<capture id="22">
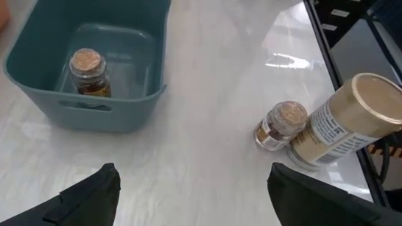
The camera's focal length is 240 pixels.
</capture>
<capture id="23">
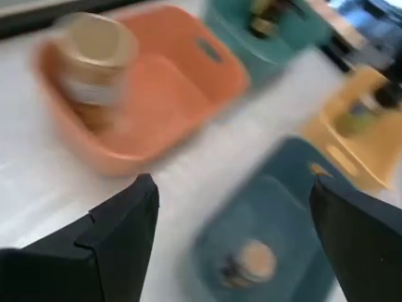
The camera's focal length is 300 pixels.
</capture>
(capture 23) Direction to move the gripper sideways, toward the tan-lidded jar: left.
